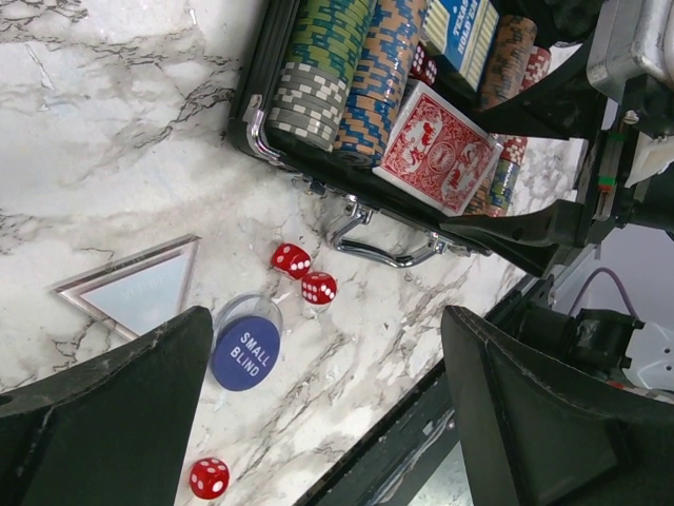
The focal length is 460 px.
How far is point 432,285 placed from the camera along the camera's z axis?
0.436 m

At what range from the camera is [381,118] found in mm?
264

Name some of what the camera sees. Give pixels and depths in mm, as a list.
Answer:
- blue button (246, 353): 279 mm

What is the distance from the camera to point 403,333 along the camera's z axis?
42.0 cm

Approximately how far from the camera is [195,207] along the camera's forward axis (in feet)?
0.805

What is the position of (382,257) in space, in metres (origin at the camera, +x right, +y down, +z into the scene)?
(0.036, 0.004, 0.357)

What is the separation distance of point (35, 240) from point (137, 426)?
5.49 inches

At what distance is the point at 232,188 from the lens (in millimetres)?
259

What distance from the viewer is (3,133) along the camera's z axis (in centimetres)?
18.1

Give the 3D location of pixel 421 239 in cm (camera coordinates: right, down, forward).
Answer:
(7.6, -1.2, 40.3)

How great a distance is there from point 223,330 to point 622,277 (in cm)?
79.0

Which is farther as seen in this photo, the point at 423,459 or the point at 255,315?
the point at 423,459

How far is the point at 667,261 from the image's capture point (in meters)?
0.739

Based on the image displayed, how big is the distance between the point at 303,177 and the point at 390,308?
181 mm

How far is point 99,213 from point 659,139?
25.1 centimetres

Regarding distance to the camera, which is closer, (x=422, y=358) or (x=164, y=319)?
(x=164, y=319)

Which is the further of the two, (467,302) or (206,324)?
(467,302)

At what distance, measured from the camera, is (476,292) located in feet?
1.673
